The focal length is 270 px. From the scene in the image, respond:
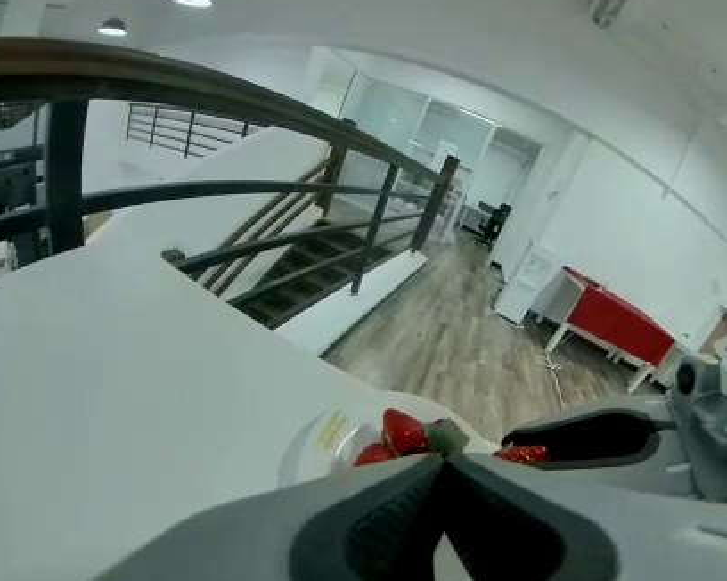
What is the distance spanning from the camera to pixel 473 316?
7.676ft

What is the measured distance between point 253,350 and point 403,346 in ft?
4.850

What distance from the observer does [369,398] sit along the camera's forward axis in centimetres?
22.8

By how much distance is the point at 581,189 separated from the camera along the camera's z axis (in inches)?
85.28

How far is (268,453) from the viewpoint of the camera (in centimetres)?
16.7

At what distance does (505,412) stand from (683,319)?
10.119 feet

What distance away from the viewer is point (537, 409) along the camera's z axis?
4.408ft

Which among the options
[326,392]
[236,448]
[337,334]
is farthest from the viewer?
[337,334]

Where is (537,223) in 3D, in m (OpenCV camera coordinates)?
(2.099, -0.910, 2.866)

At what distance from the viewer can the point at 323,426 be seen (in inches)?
7.42

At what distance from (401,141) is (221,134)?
2936 millimetres

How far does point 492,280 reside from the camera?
3641 millimetres

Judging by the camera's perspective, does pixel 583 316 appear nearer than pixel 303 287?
Yes

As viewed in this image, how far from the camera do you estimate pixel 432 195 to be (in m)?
2.864

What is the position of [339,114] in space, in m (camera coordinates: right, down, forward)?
(-0.558, -3.094, 4.557)

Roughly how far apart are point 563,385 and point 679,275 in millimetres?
2250

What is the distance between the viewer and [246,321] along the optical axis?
28.5 centimetres

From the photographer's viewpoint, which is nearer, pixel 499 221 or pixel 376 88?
pixel 376 88

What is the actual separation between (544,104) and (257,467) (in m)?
3.372

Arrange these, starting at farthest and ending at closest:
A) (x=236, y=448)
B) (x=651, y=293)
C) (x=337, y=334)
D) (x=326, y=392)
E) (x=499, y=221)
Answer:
(x=499, y=221), (x=651, y=293), (x=337, y=334), (x=326, y=392), (x=236, y=448)

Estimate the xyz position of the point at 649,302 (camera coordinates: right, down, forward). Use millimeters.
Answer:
(3263, 24, 1996)

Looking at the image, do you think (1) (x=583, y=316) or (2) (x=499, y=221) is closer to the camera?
(1) (x=583, y=316)

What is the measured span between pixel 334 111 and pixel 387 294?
13.822ft
